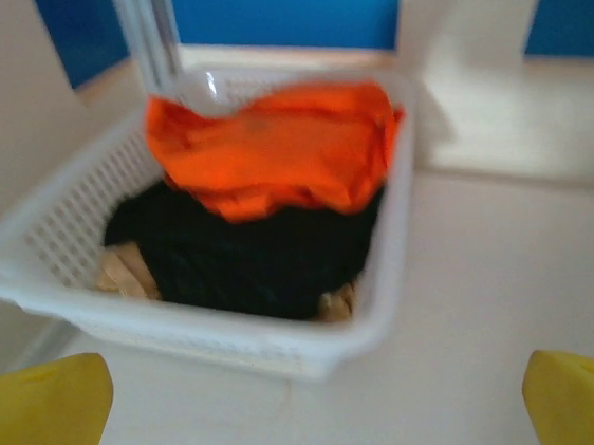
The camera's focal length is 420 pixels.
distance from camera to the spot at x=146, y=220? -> 33.8 centimetres
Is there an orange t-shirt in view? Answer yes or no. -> yes
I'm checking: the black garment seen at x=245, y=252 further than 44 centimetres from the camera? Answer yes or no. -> no
